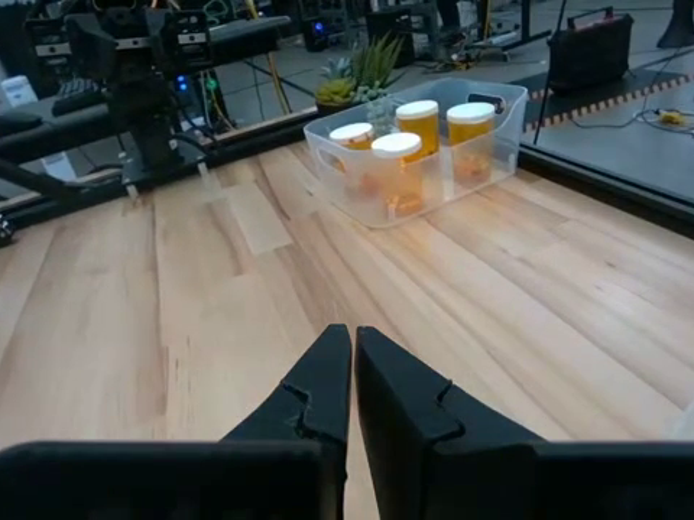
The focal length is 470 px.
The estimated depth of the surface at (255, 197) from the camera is 57 centimeters.
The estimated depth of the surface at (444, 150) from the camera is 44 centimeters.
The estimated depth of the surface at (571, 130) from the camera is 285 centimeters.
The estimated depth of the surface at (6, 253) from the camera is 56 centimeters.
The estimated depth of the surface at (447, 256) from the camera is 39 centimeters.
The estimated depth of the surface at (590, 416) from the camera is 25 centimeters.
